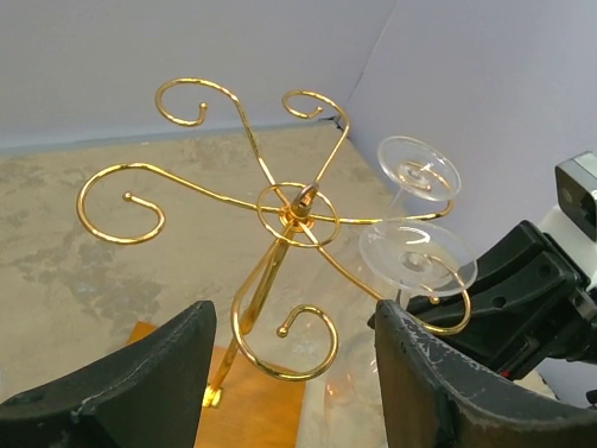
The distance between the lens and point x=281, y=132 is 910 millimeters.
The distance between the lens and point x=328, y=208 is 808 millimeters.
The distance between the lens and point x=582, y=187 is 258 millimeters.
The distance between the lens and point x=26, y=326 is 513 millimeters.
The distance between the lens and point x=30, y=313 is 524 millimeters.
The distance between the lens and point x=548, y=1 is 651 millimeters.
